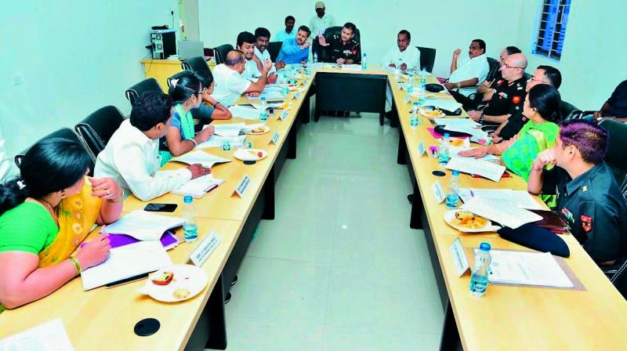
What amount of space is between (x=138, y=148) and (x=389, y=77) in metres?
3.82

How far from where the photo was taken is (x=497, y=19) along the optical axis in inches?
288

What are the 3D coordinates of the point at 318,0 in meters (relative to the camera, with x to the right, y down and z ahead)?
(0.09, -2.95, 7.50)

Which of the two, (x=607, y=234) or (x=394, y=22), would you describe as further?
(x=394, y=22)

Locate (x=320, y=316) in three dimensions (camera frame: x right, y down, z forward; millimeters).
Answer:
(34, 720, 2279)

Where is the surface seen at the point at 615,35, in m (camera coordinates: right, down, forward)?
(2.85, -1.32, 4.21)

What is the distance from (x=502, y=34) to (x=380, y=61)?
203 centimetres

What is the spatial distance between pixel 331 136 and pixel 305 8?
3460 mm

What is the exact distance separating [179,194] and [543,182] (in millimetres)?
1773

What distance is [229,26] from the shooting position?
311 inches

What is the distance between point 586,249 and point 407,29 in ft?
20.9

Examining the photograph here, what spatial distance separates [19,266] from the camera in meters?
1.29

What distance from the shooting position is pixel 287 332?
2.16 m

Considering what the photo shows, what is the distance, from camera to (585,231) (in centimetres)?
186

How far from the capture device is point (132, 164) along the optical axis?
199 cm

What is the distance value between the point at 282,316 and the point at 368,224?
1164 mm

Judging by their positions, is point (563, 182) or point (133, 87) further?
point (133, 87)

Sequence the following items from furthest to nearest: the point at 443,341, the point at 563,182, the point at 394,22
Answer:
the point at 394,22 → the point at 563,182 → the point at 443,341

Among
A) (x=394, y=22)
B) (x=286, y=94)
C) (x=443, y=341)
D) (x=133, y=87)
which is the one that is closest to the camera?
(x=443, y=341)

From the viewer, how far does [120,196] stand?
1741 millimetres

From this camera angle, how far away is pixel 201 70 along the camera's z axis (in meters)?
4.36

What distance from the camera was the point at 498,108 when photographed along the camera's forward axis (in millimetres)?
3871

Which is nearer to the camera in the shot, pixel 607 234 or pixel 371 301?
pixel 607 234
